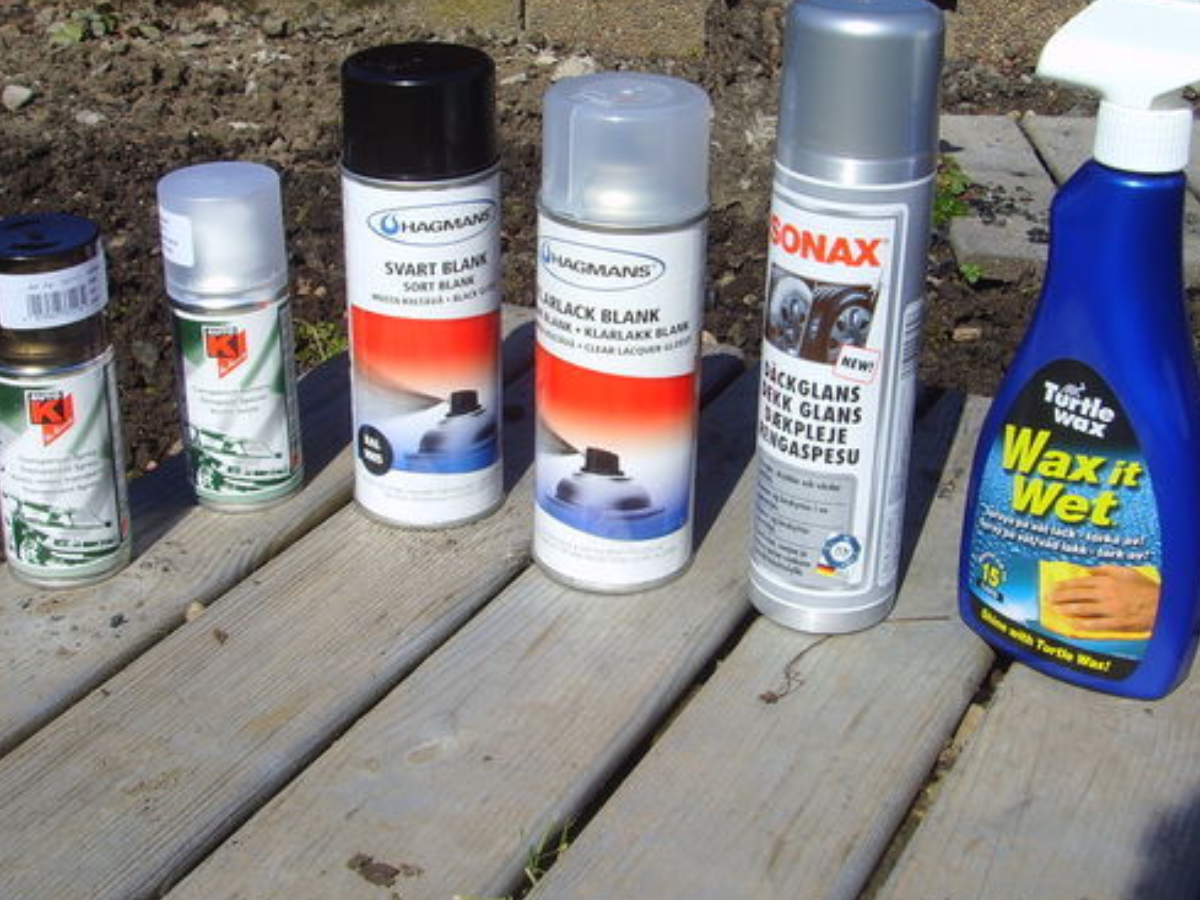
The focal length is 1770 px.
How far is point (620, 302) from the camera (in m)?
0.693
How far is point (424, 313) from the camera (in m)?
0.739
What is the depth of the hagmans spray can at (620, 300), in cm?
72.6
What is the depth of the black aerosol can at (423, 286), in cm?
77.2
